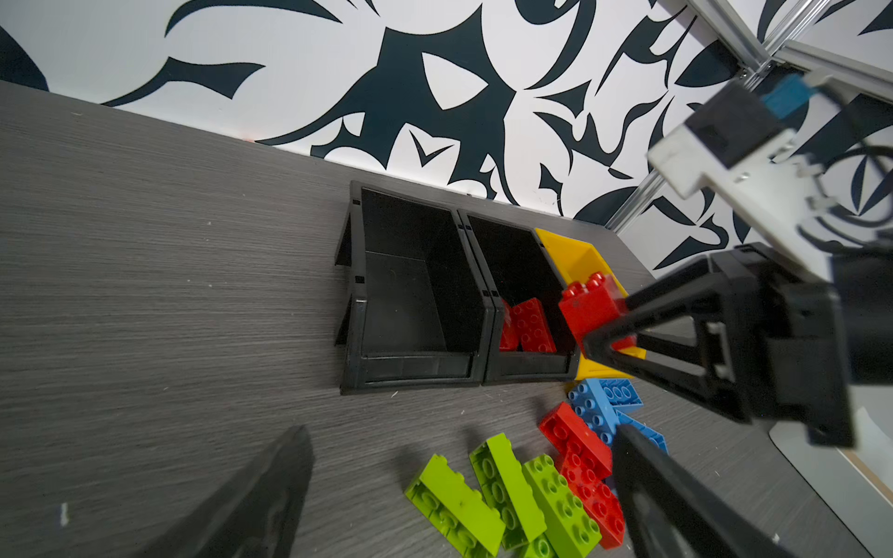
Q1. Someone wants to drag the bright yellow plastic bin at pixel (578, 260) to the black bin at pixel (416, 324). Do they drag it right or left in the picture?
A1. left

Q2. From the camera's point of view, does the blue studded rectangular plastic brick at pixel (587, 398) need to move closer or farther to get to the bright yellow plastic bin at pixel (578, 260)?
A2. farther

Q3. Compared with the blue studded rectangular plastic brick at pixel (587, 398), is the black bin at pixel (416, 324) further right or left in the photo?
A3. left

